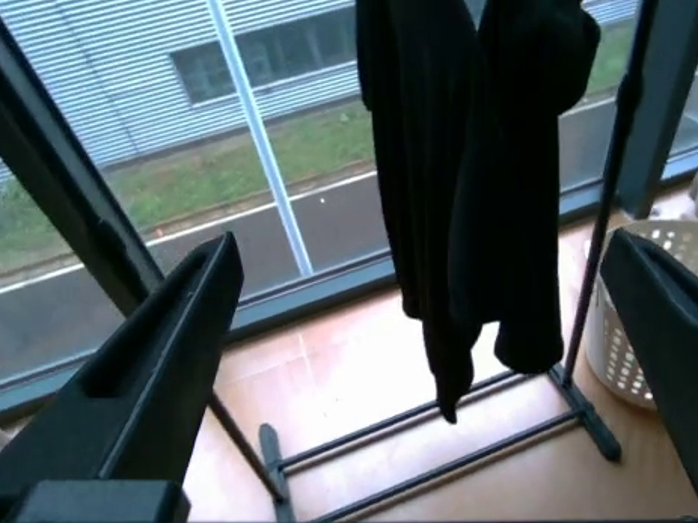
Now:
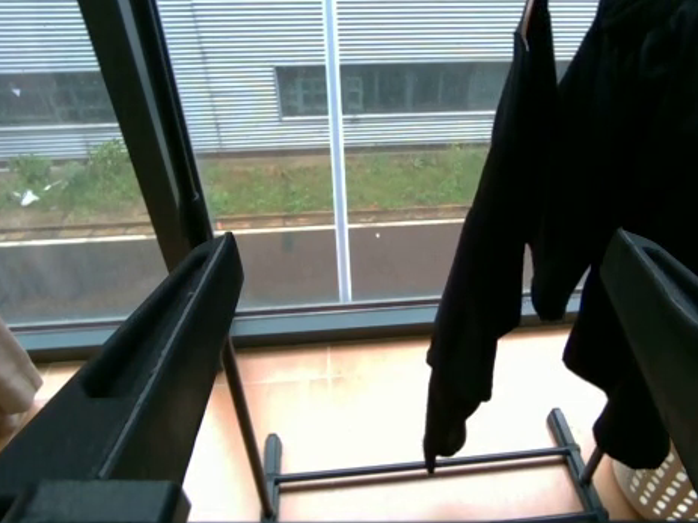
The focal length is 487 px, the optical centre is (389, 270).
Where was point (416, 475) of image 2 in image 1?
[412, 422]
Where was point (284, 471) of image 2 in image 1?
[284, 455]
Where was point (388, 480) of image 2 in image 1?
[388, 435]
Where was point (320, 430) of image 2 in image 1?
[312, 406]
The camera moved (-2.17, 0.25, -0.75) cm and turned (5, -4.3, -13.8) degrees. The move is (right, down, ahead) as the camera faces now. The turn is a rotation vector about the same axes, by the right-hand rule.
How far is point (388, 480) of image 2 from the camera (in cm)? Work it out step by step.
Same point in image 1: (388, 435)
Lens distortion: small
Corrected for the turn = (388, 435) rotated by (-5, 4.3, 13.8) degrees = (379, 483)
Parallax in x = 379 - 388 = -9 px, too small to triangulate
Estimated depth ≈ 123.7 cm
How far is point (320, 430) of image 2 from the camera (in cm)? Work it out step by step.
Same point in image 1: (312, 406)
Lens distortion: small
Corrected for the turn = (312, 406) rotated by (-5, 4.3, 13.8) degrees = (312, 432)
Parallax in x = 312 - 320 = -8 px, too small to triangulate
Estimated depth ≈ 135.2 cm
